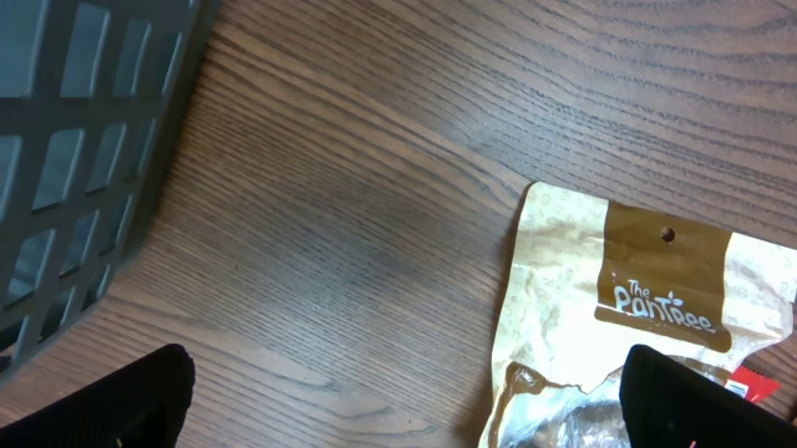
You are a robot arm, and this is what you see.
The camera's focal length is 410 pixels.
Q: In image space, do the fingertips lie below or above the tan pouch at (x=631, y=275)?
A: below
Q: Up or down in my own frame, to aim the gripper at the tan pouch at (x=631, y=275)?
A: down
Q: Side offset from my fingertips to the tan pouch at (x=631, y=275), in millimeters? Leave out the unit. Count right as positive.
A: +119
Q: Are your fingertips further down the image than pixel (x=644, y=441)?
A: no
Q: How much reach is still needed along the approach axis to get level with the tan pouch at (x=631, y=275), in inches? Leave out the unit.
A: 4.1
